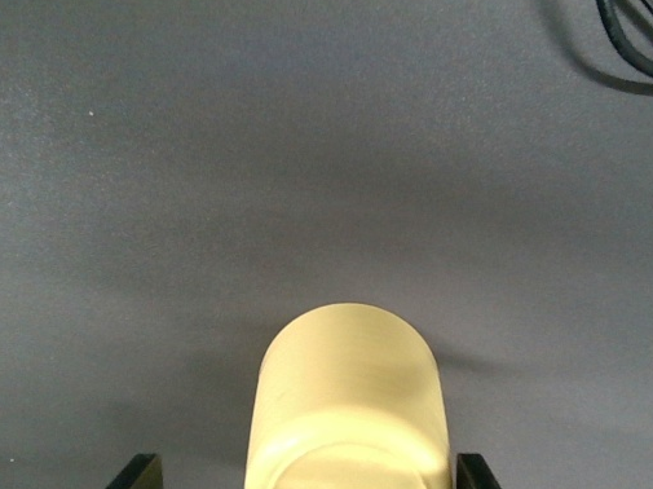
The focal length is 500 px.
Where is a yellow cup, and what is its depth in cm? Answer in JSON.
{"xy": [349, 480], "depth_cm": 12.8}
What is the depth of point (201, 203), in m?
0.202
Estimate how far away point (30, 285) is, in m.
0.210
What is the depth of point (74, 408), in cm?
22.0
